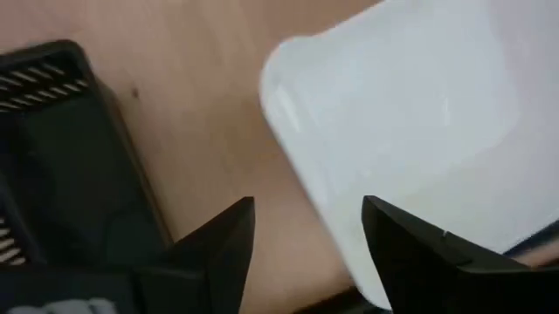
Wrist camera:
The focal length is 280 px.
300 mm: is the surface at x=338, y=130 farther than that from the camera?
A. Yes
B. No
B. No
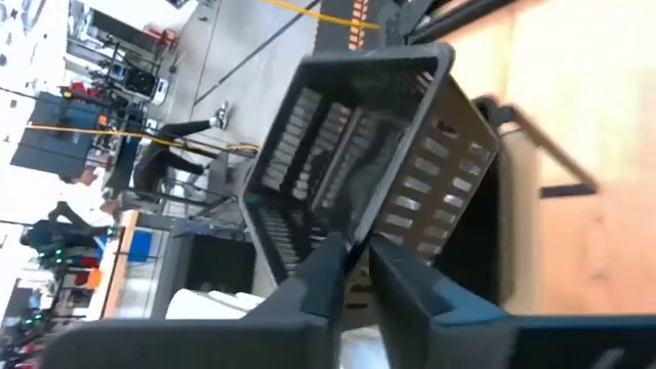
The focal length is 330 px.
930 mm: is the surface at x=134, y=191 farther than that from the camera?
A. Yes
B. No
A. Yes
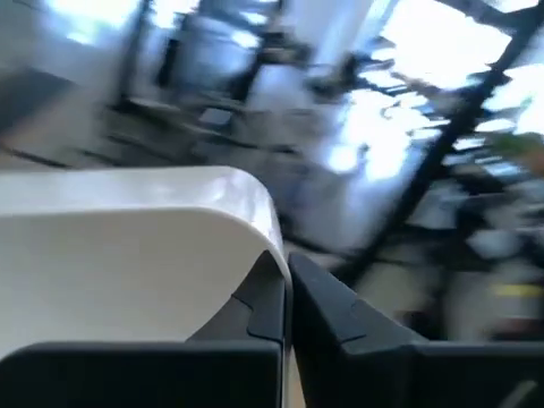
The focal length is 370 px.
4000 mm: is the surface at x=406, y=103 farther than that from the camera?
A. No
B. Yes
A. No
